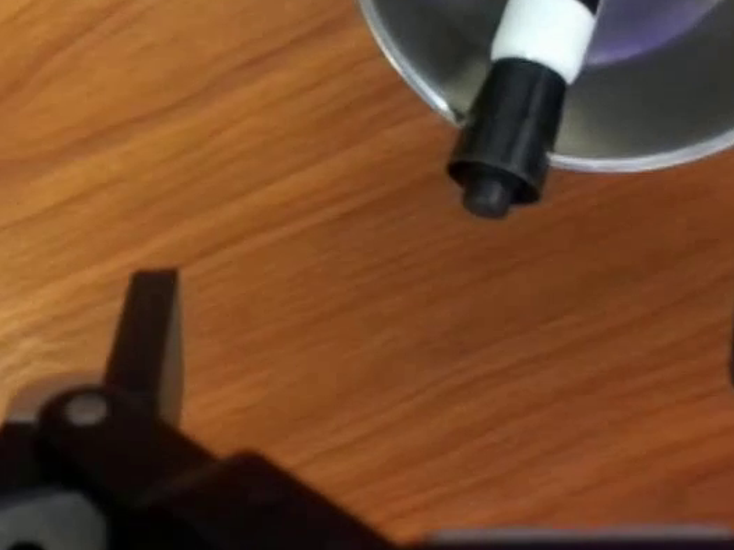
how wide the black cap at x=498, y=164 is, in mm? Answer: About 16mm
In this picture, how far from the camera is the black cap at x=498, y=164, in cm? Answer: About 18.3cm
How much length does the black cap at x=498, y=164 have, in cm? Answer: About 3.1cm
